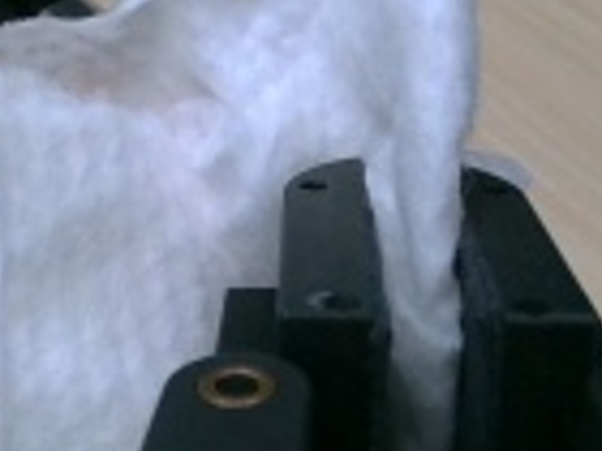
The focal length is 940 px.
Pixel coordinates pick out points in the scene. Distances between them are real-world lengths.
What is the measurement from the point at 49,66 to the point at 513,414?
0.234 ft

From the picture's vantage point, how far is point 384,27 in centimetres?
10.8

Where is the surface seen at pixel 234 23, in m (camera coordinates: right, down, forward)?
(-0.009, -0.027, 0.121)

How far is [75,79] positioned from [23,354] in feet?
0.116

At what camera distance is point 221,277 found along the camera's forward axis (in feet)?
0.349

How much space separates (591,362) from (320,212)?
0.096 ft

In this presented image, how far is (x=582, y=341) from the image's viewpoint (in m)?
0.074

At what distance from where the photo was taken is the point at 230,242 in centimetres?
10.9

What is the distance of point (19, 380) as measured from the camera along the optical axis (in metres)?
0.100

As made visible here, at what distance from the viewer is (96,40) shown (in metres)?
0.118

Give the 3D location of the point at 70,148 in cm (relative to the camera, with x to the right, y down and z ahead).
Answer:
(-2.7, -0.9, 10.9)

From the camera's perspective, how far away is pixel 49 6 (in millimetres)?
161

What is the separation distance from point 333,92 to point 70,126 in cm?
3.1

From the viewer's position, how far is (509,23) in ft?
1.100

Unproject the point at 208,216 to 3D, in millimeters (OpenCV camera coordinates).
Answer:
(-11, -1, 110)

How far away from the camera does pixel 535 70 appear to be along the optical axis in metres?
0.317

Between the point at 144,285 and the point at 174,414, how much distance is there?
0.139 feet
